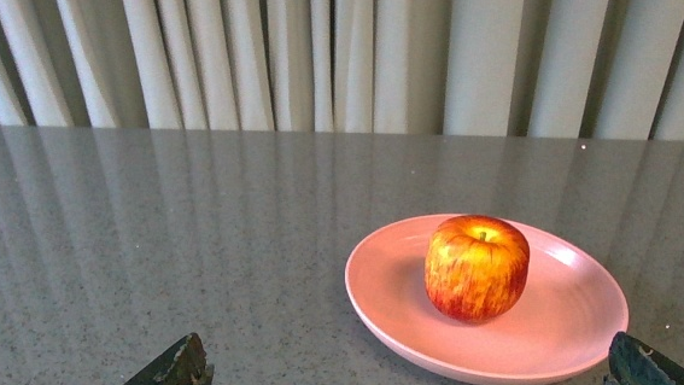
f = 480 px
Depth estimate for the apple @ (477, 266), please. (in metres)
Roughly 0.298 metres.
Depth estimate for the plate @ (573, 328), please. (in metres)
Roughly 0.330 metres.
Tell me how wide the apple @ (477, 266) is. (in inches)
Roughly 2.6 inches.
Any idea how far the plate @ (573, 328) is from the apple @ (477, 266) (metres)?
Roughly 0.093 metres.
